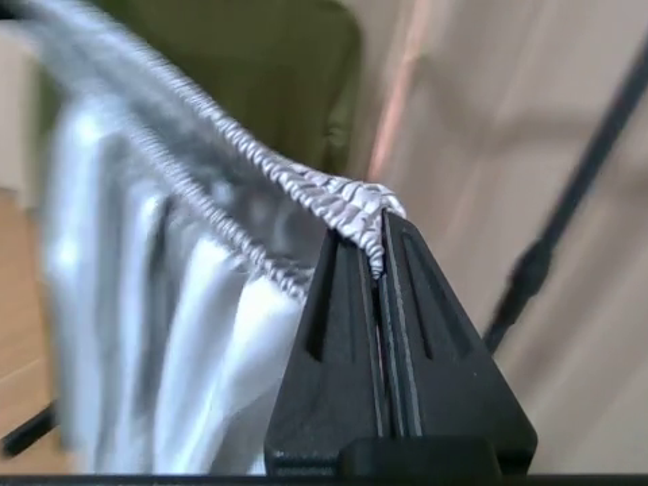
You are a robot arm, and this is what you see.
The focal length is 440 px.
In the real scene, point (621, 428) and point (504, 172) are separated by 0.51 m, point to point.
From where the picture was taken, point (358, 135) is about 0.73 m away.
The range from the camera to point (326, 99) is 0.72 m.
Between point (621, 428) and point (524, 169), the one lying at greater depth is point (621, 428).
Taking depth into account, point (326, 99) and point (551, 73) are 0.34 m apart.
